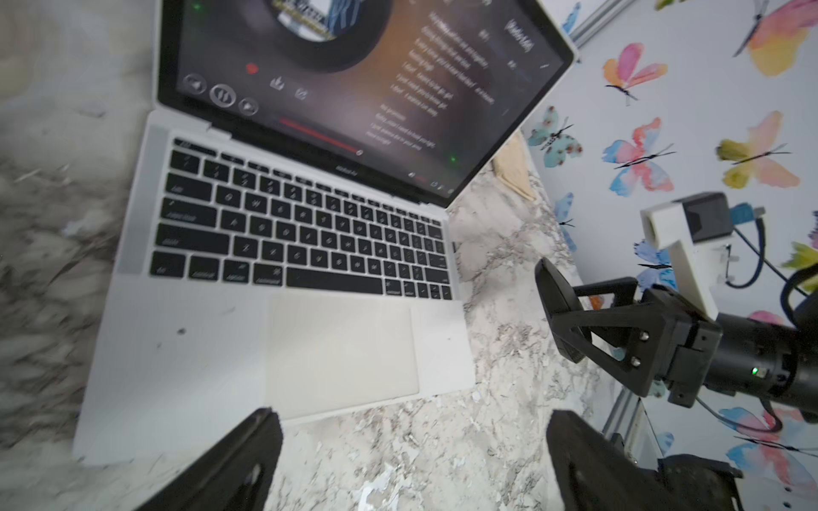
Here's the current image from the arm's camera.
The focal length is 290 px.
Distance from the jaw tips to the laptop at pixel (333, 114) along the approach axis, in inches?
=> 8.0
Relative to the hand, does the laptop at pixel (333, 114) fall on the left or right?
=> left
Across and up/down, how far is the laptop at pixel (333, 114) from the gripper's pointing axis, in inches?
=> left by 2.6; up by 3.2
